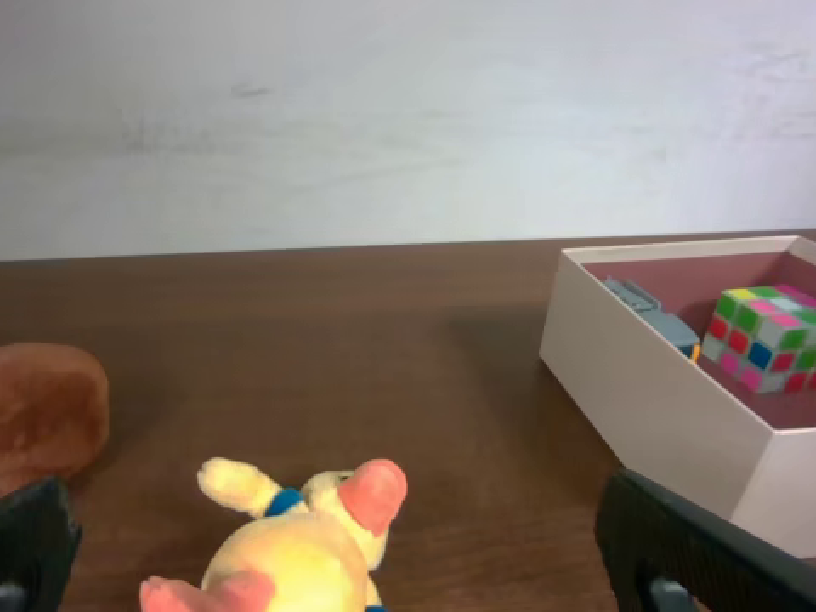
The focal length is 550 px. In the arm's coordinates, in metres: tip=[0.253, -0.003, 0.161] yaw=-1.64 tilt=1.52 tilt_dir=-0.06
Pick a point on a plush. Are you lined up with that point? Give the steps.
Plush: pixel (293, 563)
Going straight down, the gripper lands: below the image
Error right in the image ≈ -0.019 m
Error up in the image ≈ 0.066 m
Image right, in the arm's axes = (cos(yaw), sin(yaw)) = (cos(-1.64), sin(-1.64)) = (-0.069, -0.998)
Image up, in the arm's axes = (-sin(yaw), cos(yaw)) = (0.998, -0.069)
Move = error right · image right + error up · image up = -0.019 · (-0.069, -0.998) + 0.066 · (0.998, -0.069) = (0.067, 0.014) m
New position = tip + move = (0.253, -0.003) + (0.067, 0.014) = (0.320, 0.011) m
Length of the move = √(0.067² + 0.014²) = 0.068 m
Lined up (within 0.02 m)? 0.068 ≥ 0.02, so no
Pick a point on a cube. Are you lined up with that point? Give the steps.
Cube: pixel (776, 339)
Going straight down, the gripper lands: below the image
Error right in the image ≈ 0.289 m
Error up in the image ≈ 0.245 m
Image right, in the arm's axes = (cos(yaw), sin(yaw)) = (cos(-1.64), sin(-1.64)) = (-0.069, -0.998)
Image up, in the arm's axes = (-sin(yaw), cos(yaw)) = (0.998, -0.069)
Move = error right · image right + error up · image up = 0.289 · (-0.069, -0.998) + 0.245 · (0.998, -0.069) = (0.225, -0.305) m
New position = tip + move = (0.253, -0.003) + (0.225, -0.305) = (0.478, -0.308) m
Length of the move = √(0.225² + (-0.305)²) = 0.379 m
Lined up (within 0.02 m)? 0.379 ≥ 0.02, so no
